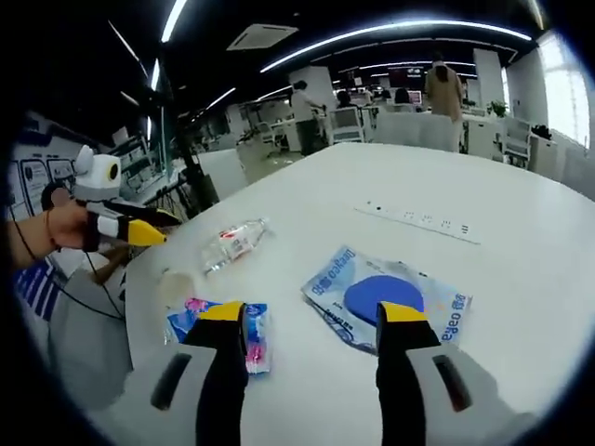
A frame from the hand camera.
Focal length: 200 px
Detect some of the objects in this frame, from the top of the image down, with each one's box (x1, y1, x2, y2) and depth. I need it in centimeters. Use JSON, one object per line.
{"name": "office chair", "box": [329, 107, 364, 145], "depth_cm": 259.0}
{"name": "office chair", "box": [375, 112, 423, 147], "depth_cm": 90.5}
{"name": "office chair", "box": [416, 113, 458, 152], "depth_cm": 76.7}
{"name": "office chair", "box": [257, 122, 274, 146], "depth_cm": 458.6}
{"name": "white power strip", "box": [354, 202, 481, 244], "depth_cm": 34.3}
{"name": "clear plastic bottle", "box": [201, 218, 268, 273], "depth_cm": 34.5}
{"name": "blue white plastic packet", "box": [301, 245, 471, 353], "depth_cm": 26.7}
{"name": "blue oval object", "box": [344, 275, 424, 325], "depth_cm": 23.0}
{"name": "blue white plastic packet", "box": [167, 297, 271, 374], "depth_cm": 18.0}

